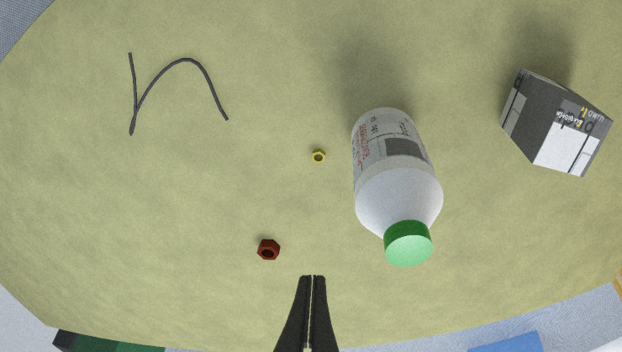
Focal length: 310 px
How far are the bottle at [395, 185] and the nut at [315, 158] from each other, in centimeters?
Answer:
13.0 centimeters
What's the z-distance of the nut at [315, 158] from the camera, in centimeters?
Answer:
31.2 centimeters
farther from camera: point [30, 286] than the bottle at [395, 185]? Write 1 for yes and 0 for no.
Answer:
1
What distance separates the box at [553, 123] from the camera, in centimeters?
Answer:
18.7 centimeters
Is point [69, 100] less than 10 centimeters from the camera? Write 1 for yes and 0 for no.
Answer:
0
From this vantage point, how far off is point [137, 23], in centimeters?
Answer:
24.0 centimeters
